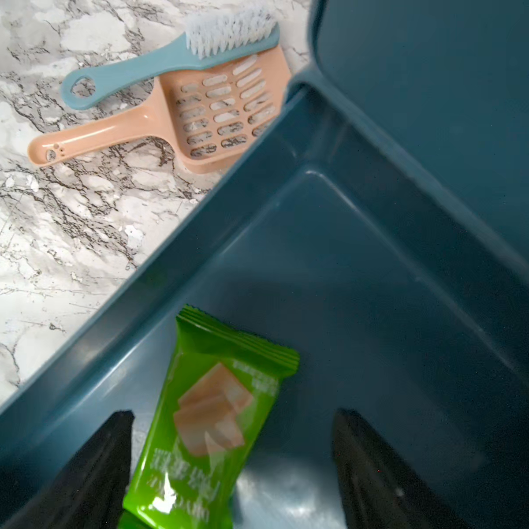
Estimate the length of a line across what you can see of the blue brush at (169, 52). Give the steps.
True size ≈ 15.9 cm
Edges: (60, 88), (273, 18)
Size in the image = √((273 - 60)² + (88 - 18)²) = 224 px
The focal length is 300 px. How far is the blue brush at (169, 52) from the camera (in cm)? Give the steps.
Depth = focal length × true size / size in the image = 300 × 15.9 / 224 = 21.3 cm
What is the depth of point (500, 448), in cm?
11.8
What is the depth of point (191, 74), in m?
0.233
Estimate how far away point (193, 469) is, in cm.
10.1
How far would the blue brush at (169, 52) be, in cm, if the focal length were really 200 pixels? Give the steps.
Depth = focal length × true size / size in the image = 200 × 15.9 / 224 = 14.2 cm
